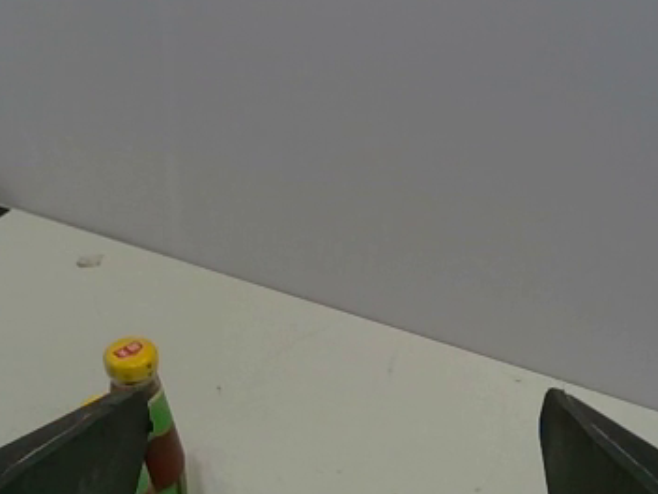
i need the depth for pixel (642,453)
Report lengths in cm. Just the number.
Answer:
10.4
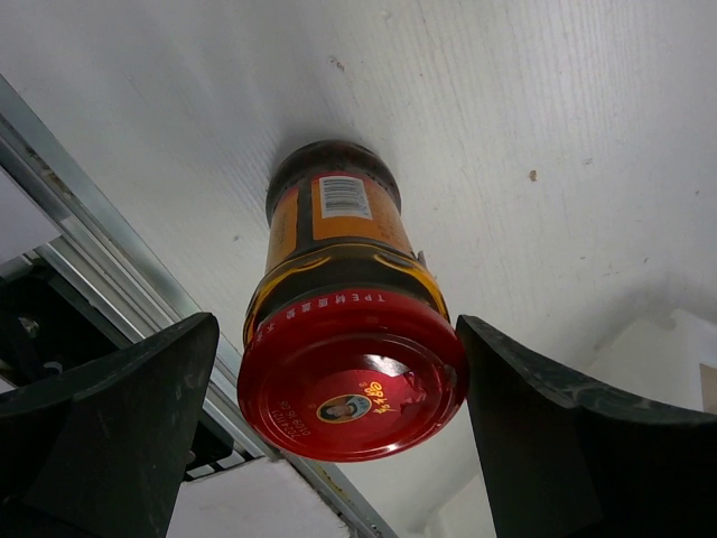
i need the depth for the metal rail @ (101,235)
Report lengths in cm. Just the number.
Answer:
24.1
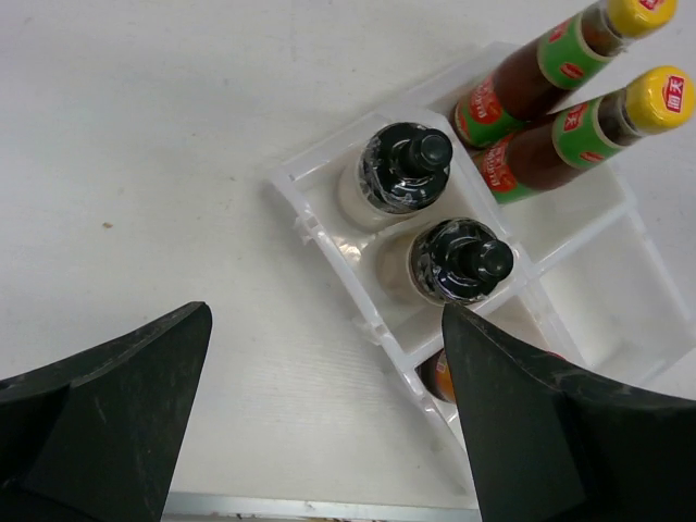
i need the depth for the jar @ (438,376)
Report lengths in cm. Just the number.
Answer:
33.3
